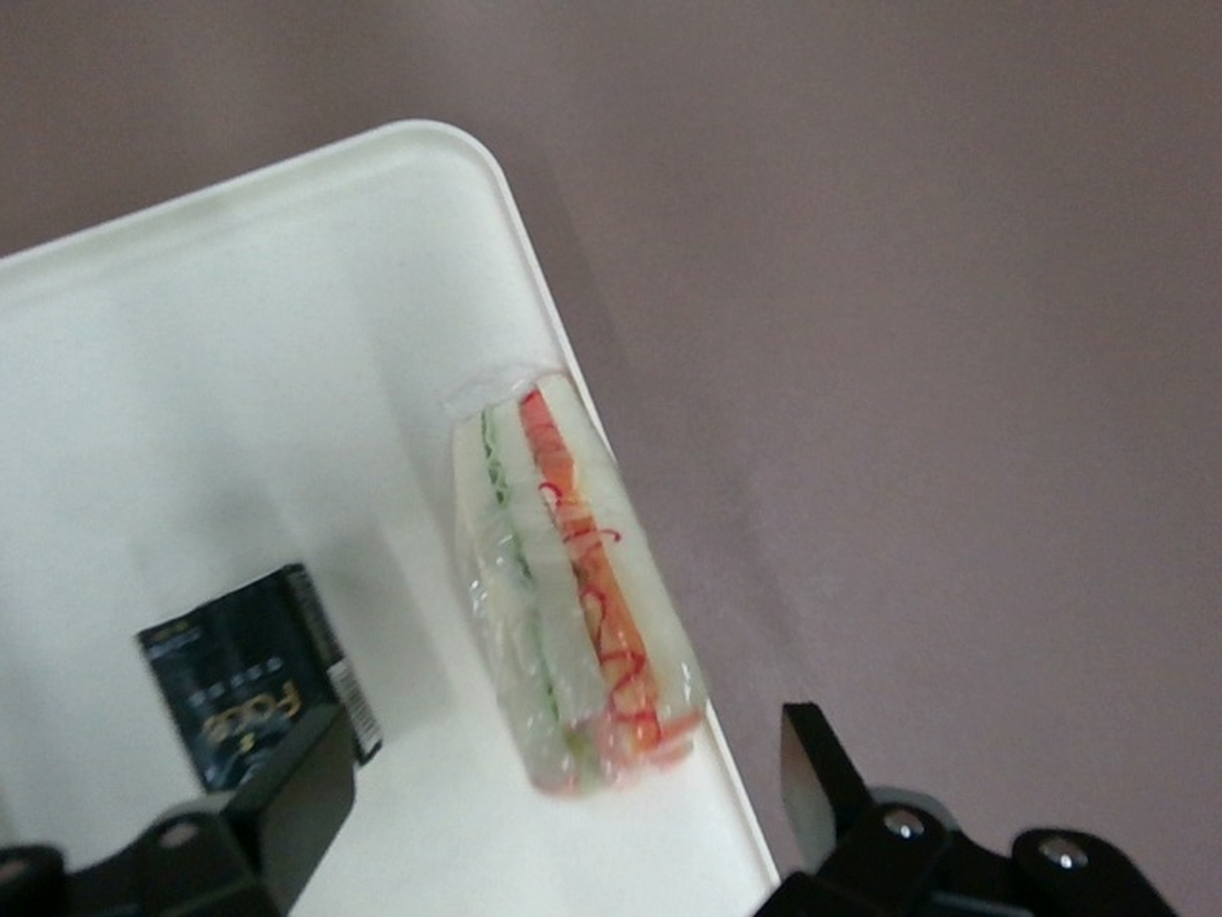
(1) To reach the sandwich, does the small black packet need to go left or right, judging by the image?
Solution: right
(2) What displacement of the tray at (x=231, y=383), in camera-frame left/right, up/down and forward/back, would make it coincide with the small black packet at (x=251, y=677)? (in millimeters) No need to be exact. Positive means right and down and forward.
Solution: [25, 103, -34]
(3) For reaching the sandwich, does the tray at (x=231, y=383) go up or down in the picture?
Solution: down
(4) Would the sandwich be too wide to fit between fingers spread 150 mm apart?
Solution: Nope.
